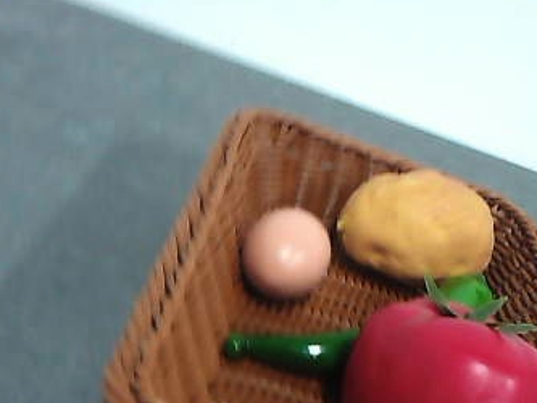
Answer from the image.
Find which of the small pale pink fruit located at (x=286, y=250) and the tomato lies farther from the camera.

The small pale pink fruit.

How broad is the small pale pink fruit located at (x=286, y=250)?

4.4cm.

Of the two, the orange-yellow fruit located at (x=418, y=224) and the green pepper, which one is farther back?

The orange-yellow fruit.

